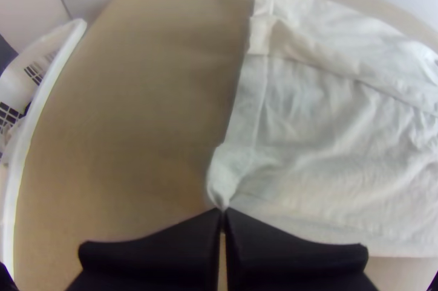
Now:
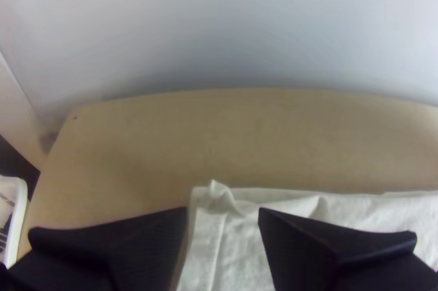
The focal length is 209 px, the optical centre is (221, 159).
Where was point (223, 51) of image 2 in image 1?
out of view
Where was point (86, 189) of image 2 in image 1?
[161, 2]
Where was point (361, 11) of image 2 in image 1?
out of view
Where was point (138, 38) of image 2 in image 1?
out of view
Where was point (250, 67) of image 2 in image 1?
out of view
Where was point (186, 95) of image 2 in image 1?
out of view
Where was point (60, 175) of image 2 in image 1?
[131, 4]
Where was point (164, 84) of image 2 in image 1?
out of view
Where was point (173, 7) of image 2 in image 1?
out of view
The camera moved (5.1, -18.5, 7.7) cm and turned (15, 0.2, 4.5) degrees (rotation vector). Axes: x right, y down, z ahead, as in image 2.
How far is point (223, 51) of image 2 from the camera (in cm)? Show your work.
Same point in image 1: out of view, so can't triangulate
Depth ≈ 32.2 cm
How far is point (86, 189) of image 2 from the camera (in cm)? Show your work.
Same point in image 1: (161, 2)
Lens distortion: too large to triangulate
Depth ≈ 19.8 cm
